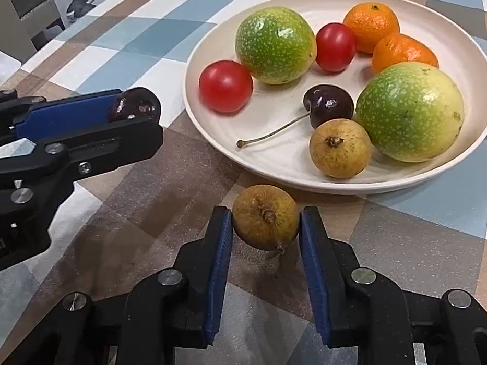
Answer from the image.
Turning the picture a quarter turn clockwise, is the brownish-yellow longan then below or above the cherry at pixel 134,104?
below
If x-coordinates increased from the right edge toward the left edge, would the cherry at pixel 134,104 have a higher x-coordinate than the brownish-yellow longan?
yes
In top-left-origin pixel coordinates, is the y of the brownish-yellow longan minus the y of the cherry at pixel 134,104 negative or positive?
positive
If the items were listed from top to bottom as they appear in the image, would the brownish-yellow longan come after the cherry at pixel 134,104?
yes
